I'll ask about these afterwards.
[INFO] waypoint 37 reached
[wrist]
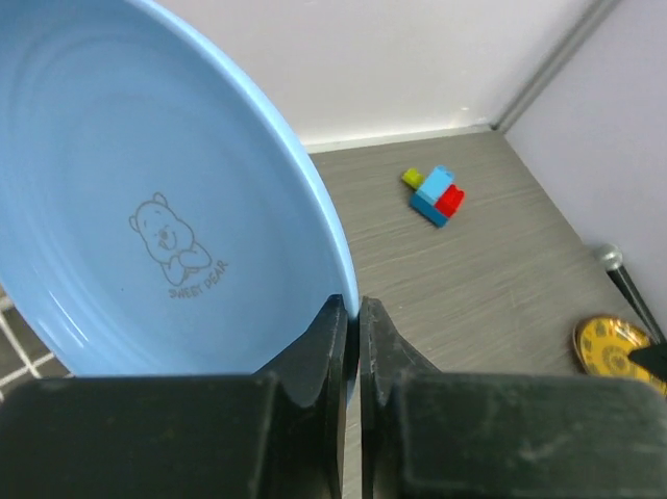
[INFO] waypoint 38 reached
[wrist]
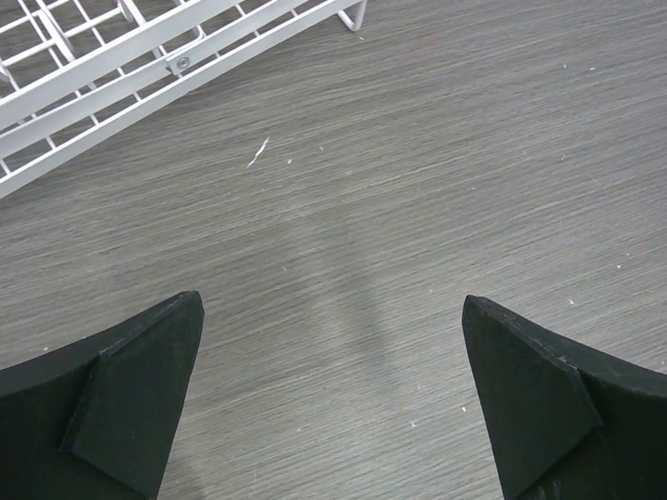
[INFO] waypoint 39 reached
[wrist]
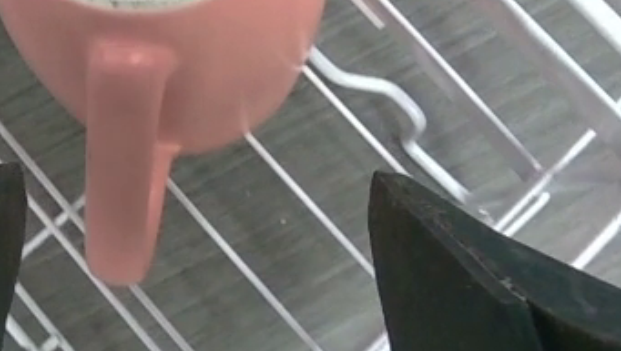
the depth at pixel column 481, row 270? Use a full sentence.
The z-distance from the camera to pixel column 481, row 270 is 9.8 cm.
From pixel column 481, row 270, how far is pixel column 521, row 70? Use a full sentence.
As the crow flies, pixel column 481, row 270 to pixel column 521, row 70 is 20.6 cm.
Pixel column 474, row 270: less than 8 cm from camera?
No.
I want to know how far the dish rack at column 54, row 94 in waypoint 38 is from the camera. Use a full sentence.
The range from the camera to the dish rack at column 54, row 94 in waypoint 38 is 19.4 cm.
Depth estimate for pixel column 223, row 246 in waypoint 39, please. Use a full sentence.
From the look of it, pixel column 223, row 246 in waypoint 39 is 27.0 cm from the camera.
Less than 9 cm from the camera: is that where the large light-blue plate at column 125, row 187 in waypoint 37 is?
No.
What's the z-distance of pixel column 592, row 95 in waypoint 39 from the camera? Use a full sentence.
Measured from the camera, pixel column 592, row 95 in waypoint 39 is 17.7 cm away.
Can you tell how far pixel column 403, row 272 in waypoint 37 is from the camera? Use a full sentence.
The distance between the lens and pixel column 403, row 272 in waypoint 37 is 61.2 cm.
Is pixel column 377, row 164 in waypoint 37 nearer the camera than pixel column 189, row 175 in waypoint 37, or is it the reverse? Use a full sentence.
Looking at pixel column 377, row 164 in waypoint 37 and pixel column 189, row 175 in waypoint 37, what sits nearer the lens is pixel column 189, row 175 in waypoint 37.
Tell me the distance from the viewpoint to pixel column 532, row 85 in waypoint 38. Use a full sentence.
From the look of it, pixel column 532, row 85 in waypoint 38 is 32.8 cm from the camera.
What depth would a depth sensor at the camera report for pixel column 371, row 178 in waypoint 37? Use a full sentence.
Pixel column 371, row 178 in waypoint 37 has a depth from the camera of 69.1 cm.
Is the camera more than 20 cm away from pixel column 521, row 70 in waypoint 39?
Yes.
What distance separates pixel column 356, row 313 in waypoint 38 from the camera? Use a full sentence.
Pixel column 356, row 313 in waypoint 38 has a depth from the camera of 29.2 cm.
